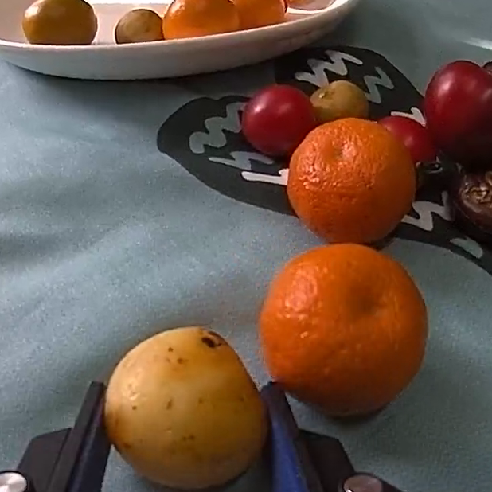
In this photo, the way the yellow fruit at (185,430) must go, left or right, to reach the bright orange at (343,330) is right.
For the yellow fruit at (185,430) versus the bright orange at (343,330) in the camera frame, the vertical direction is down.
